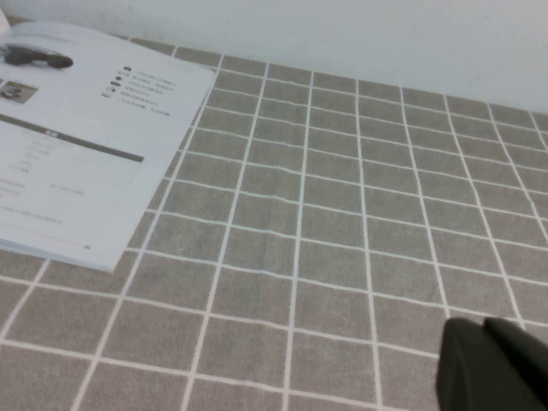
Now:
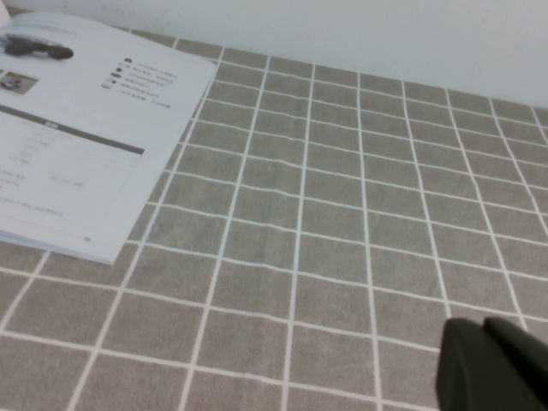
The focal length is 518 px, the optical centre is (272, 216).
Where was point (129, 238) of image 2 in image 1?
[129, 246]
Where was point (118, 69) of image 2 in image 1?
[118, 78]
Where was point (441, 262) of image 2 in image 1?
[441, 267]
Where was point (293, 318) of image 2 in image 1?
[293, 325]
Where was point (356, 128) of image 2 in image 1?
[355, 135]
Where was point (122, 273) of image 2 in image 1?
[122, 281]
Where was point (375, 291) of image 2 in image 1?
[375, 297]
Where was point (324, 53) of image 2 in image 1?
[323, 60]
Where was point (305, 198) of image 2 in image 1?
[304, 204]
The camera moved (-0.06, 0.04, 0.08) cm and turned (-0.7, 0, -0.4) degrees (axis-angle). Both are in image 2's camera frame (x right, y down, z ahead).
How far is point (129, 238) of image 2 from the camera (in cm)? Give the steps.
In image 1: (129, 246)
Lens distortion: small
With the camera's turn undone = (129, 246) rotated by (0.7, 0, 0.4) degrees = (129, 239)
Parallax in y = 239 - 238 = 1 px, too small to triangulate
Estimated depth ≈ 32.4 cm
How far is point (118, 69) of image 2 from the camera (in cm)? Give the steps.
In image 1: (118, 78)
Lens distortion: small
With the camera's turn undone = (118, 78) rotated by (0.7, 0, 0.4) degrees = (118, 70)
Parallax in y = 70 - 69 = 1 px, too small to triangulate
Estimated depth ≈ 47.1 cm
